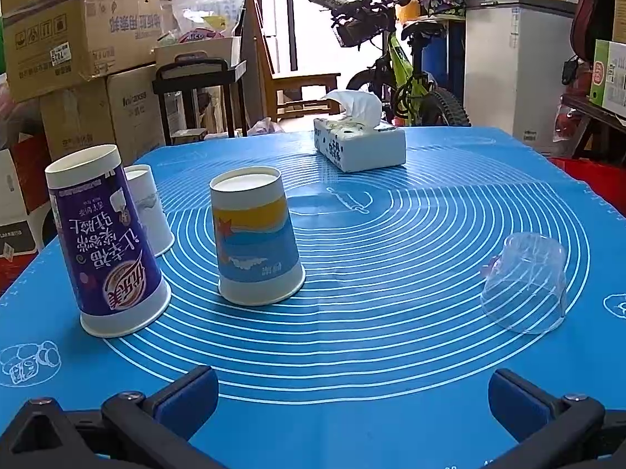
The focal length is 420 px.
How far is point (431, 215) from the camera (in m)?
0.41
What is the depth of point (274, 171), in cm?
28.7
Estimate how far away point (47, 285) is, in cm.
32.2
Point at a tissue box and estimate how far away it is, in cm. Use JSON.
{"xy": [353, 147], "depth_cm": 50.6}
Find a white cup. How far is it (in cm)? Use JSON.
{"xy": [141, 184], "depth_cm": 33.0}
